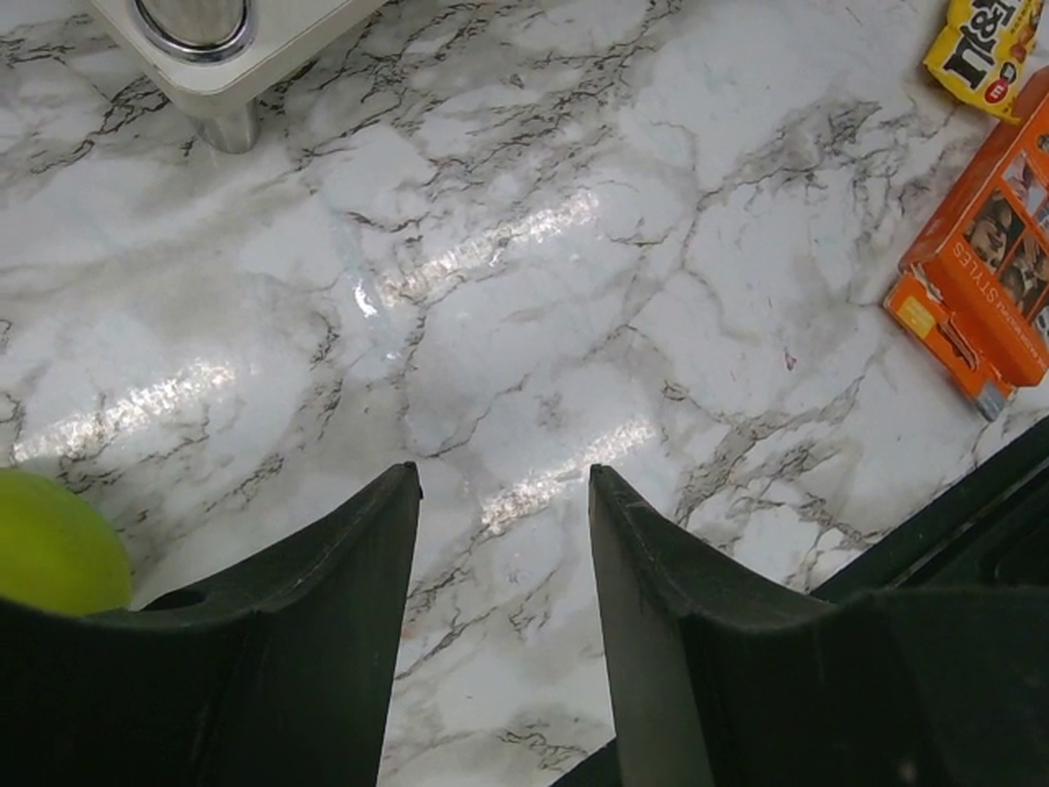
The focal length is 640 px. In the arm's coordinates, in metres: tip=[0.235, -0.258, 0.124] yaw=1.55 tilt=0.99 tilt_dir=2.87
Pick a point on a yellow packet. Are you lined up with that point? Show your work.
Yellow packet: at (977, 56)
Spot straight below the gripper: (416, 468)
Error right in the picture: about 0.299 m
Error up in the picture: about 0.218 m
Picture right, in the arm's axes = (cos(yaw), sin(yaw)) = (cos(1.55), sin(1.55)) = (0.021, 1.000)
Picture up, in the arm's axes = (-sin(yaw), cos(yaw)) = (-1.000, 0.021)
Move = error right * picture right + error up * picture up = 0.299 * (0.021, 1.000) + 0.218 * (-1.000, 0.021) = (-0.212, 0.304) m
Goal = tip + move = (0.235, -0.258) + (-0.212, 0.304) = (0.023, 0.046) m
Length of the move = sqrt((-0.212)^2 + 0.304^2) = 0.371 m
Lined up (within 0.02 m)? 0.371 >= 0.02, so no
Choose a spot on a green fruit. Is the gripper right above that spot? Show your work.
Green fruit: at (63, 558)
Spot straight below the gripper: (416, 468)
Error right in the picture: about -0.105 m
Error up in the picture: about -0.021 m
Picture right, in the arm's axes = (cos(yaw), sin(yaw)) = (cos(1.55), sin(1.55)) = (0.021, 1.000)
Picture up, in the arm's axes = (-sin(yaw), cos(yaw)) = (-1.000, 0.021)
Move = error right * picture right + error up * picture up = -0.105 * (0.021, 1.000) + (-0.021) * (-1.000, 0.021) = (0.019, -0.105) m
Goal = tip + move = (0.235, -0.258) + (0.019, -0.105) = (0.254, -0.363) m
Length of the move = sqrt(0.019^2 + (-0.105)^2) = 0.107 m
Lined up (within 0.02 m)? 0.107 >= 0.02, so no
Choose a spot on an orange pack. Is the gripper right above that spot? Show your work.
Orange pack: at (971, 294)
Spot straight below the gripper: (416, 468)
Error right in the picture: about 0.281 m
Error up in the picture: about 0.085 m
Picture right, in the arm's axes = (cos(yaw), sin(yaw)) = (cos(1.55), sin(1.55)) = (0.021, 1.000)
Picture up, in the arm's axes = (-sin(yaw), cos(yaw)) = (-1.000, 0.021)
Move = error right * picture right + error up * picture up = 0.281 * (0.021, 1.000) + 0.085 * (-1.000, 0.021) = (-0.079, 0.283) m
Goal = tip + move = (0.235, -0.258) + (-0.079, 0.283) = (0.156, 0.025) m
Length of the move = sqrt((-0.079)^2 + 0.283^2) = 0.294 m
Lined up (within 0.02 m)? 0.294 >= 0.02, so no
